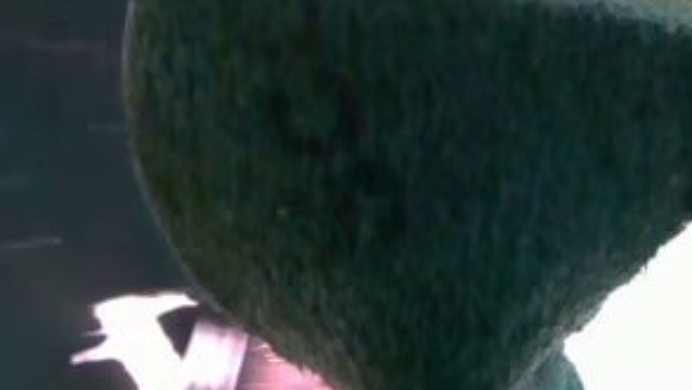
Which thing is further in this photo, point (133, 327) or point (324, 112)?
point (133, 327)

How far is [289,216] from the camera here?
0.263 feet

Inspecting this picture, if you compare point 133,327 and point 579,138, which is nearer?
point 579,138

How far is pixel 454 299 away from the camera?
77mm

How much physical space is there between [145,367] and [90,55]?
0.11 m

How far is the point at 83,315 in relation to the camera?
0.27 meters

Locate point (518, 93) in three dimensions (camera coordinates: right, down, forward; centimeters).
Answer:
(1.7, -1.0, 7.2)

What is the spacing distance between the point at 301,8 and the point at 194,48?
0.042 feet

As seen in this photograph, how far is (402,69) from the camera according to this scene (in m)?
0.07

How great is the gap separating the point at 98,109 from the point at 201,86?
0.626 ft

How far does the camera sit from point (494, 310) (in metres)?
0.08

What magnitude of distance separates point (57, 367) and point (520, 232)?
0.24m

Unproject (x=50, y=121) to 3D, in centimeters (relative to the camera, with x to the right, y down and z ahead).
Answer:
(-9.4, -2.4, 25.8)

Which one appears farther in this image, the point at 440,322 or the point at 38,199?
the point at 38,199

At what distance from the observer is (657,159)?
2.87 inches

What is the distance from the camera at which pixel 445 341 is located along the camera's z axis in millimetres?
78

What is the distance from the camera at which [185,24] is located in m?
0.08

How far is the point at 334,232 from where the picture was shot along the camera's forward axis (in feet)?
0.26

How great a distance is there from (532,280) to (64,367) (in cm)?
23.6

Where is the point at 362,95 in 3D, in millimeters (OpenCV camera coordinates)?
(2, -10, 74)
